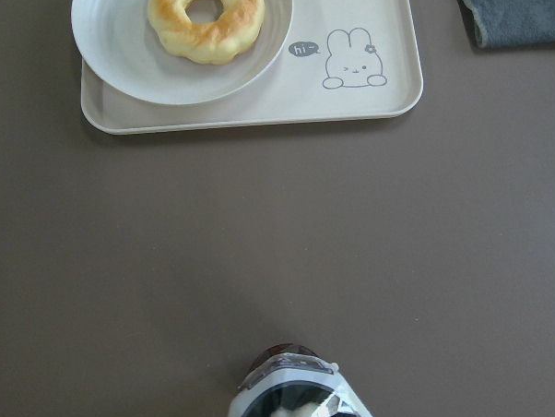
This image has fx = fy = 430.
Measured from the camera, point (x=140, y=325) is 0.344m away.
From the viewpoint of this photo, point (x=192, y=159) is 0.380m away.
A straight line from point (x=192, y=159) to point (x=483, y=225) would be 0.259m long.
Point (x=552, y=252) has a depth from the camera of 0.365m.
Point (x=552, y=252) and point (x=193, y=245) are 0.305m apart.
